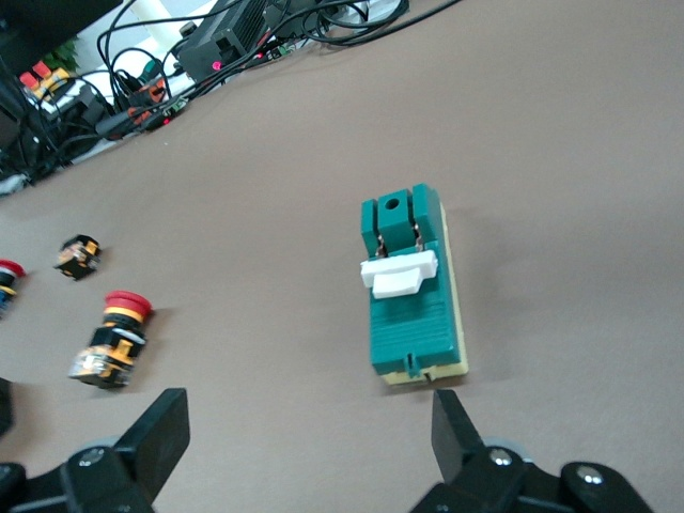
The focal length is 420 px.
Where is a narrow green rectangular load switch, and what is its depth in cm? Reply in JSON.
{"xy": [407, 271], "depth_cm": 20.8}
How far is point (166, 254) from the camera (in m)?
0.422
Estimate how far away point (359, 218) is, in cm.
32.3
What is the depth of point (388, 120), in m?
0.387
